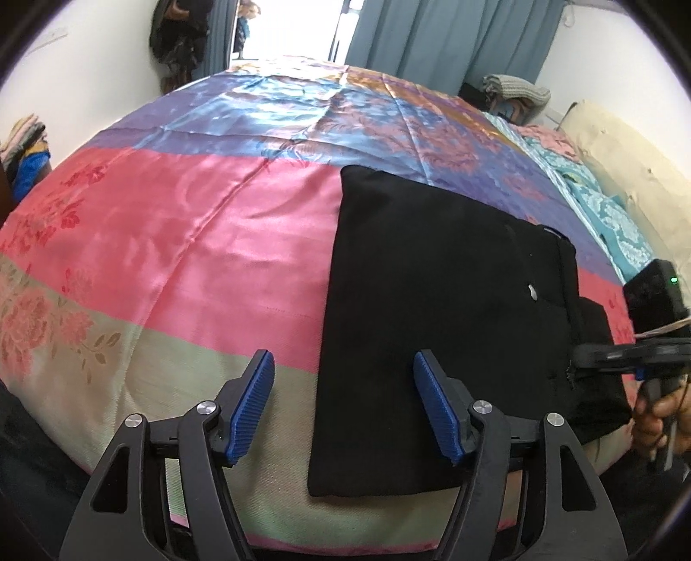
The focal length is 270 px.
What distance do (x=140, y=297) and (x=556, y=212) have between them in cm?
78.0

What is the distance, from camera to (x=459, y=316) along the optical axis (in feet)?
0.500

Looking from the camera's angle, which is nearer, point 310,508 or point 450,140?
point 310,508

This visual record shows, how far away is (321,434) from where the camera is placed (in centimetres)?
11.3

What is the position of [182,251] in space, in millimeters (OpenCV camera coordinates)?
(-123, -28, 180)

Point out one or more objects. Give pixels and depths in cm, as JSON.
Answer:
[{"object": "black pants", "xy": [432, 302], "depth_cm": 15.5}, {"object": "satin bedspread", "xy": [182, 242], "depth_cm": 18.6}]

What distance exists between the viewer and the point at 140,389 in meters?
0.111

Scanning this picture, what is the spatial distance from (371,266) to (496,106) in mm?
2571

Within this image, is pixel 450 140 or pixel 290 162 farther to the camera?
pixel 450 140

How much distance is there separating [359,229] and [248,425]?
0.152 metres

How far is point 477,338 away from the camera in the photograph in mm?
146

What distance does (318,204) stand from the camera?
25.0cm

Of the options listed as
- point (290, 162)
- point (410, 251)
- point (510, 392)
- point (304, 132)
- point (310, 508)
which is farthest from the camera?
point (304, 132)

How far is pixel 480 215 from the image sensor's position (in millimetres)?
216

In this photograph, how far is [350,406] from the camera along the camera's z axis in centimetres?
11.9

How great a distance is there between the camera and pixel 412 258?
0.565 ft

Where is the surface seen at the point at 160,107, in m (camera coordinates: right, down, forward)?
(-0.390, -0.388, 0.376)

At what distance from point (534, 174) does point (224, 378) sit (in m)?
0.950
